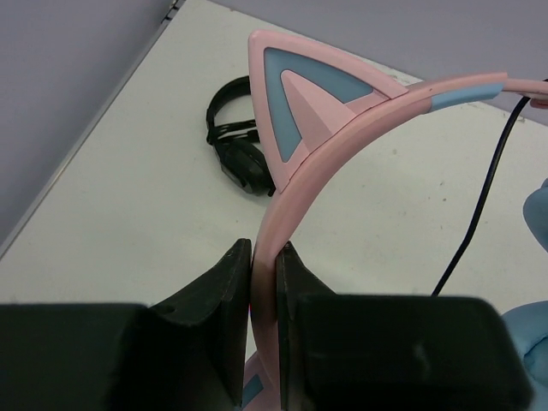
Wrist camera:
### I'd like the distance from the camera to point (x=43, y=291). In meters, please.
0.462 m

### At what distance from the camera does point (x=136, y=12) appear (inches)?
23.0 in

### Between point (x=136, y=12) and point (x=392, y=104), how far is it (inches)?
25.1 in

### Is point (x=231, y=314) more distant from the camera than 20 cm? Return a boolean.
False

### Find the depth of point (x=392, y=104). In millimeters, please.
106 mm

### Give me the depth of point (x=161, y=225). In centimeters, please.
49.7 cm

